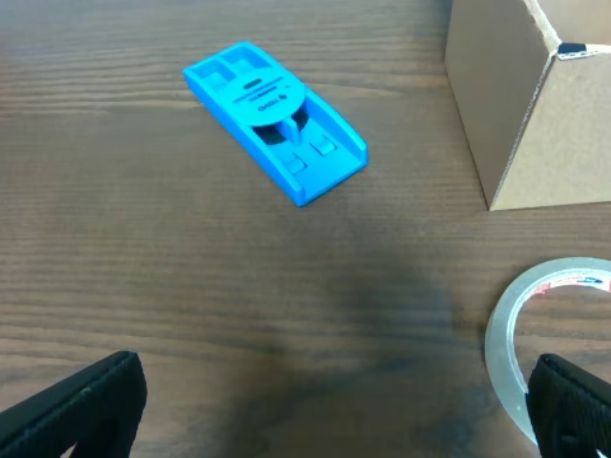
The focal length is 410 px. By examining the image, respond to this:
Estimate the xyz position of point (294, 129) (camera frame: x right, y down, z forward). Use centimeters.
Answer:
(-0.6, -6.0, 24.9)

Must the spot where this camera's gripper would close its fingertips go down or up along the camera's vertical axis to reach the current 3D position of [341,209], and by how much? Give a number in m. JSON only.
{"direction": "up", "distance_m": 0.045}

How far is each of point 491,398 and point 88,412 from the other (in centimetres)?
15.5

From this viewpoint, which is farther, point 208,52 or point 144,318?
point 208,52

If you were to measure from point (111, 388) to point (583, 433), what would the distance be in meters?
0.094

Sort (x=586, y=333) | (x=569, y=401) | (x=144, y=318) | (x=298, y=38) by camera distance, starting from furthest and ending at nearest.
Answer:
(x=298, y=38)
(x=144, y=318)
(x=586, y=333)
(x=569, y=401)

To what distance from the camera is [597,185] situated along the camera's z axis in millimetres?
202

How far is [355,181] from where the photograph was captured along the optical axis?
245 mm

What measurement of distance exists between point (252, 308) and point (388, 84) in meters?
0.183

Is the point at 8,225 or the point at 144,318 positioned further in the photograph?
the point at 8,225

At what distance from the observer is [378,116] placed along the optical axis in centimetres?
27.2

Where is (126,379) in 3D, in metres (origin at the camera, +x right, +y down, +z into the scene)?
(-0.041, 0.034, 0.097)

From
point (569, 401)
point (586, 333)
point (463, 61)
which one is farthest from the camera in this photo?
point (463, 61)

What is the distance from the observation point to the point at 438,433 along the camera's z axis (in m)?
0.167

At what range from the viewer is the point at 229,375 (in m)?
0.193

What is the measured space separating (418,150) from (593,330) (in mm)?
134

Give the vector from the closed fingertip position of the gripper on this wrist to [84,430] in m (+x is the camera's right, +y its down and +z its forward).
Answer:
(-0.047, 0.004, -0.015)

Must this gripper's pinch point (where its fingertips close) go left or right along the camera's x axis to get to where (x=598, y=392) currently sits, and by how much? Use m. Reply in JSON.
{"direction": "right", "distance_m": 0.048}

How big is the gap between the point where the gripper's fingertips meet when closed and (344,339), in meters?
0.102

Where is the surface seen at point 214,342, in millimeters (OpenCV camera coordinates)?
(-44, 55, 203)

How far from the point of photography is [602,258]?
0.197 metres

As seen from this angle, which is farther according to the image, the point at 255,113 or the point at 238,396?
the point at 255,113

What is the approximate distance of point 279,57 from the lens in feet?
1.052

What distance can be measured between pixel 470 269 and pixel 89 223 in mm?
219

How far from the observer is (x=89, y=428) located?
0.082 meters

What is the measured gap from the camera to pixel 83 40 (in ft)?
1.215

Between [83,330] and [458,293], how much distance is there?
0.190 m
